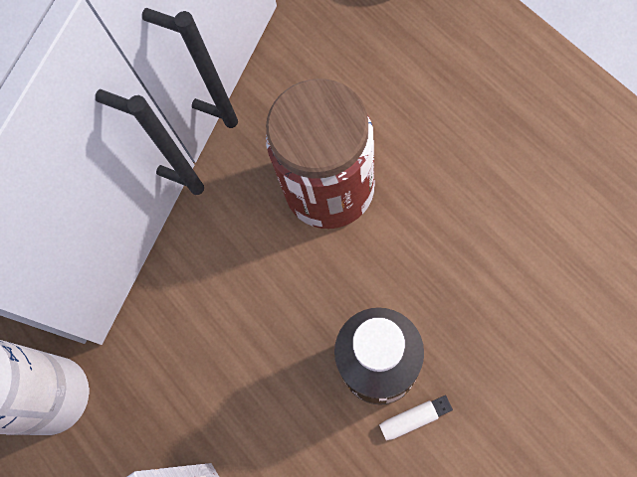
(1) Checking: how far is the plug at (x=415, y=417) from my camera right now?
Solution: Approx. 19.1 in.
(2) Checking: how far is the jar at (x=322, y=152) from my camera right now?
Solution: Approx. 17.1 in.
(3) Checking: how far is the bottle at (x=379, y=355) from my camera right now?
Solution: Approx. 15.4 in.
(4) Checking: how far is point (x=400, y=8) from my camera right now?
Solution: Approx. 23.5 in.
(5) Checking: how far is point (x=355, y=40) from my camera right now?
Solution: Approx. 23.3 in.
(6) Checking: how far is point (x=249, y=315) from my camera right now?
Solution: Approx. 20.8 in.
